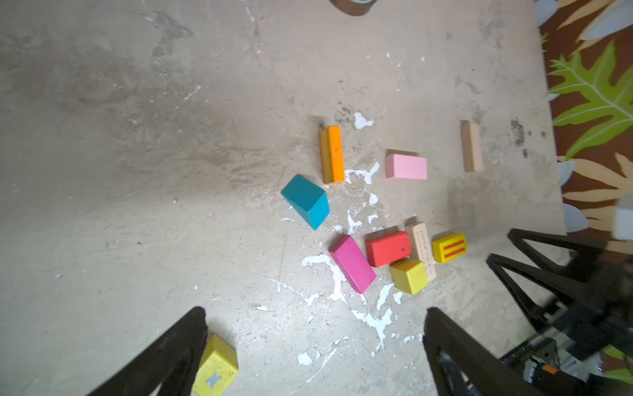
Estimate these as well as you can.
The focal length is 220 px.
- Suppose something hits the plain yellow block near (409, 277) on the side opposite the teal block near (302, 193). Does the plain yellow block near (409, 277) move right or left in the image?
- Left.
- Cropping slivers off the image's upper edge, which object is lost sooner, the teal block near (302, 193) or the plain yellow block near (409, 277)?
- The teal block.
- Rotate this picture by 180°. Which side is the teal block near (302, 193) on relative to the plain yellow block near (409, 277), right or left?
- Right.
